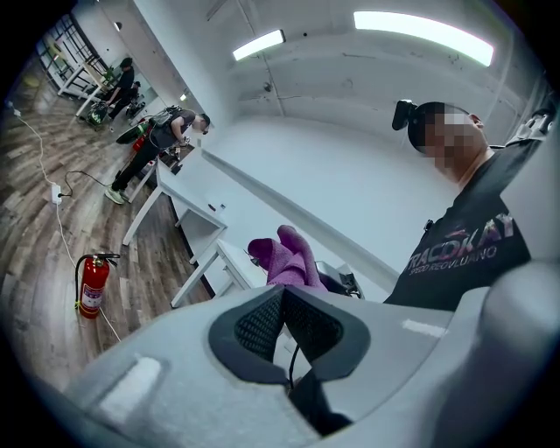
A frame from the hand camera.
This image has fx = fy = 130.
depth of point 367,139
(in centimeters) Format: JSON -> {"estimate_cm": 145.6}
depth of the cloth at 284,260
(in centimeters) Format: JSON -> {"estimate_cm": 15.7}
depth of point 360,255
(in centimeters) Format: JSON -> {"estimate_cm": 104.8}
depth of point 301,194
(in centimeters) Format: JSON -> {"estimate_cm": 136.5}
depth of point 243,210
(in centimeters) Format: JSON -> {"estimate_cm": 163.0}
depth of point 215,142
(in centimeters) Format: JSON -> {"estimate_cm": 258.9}
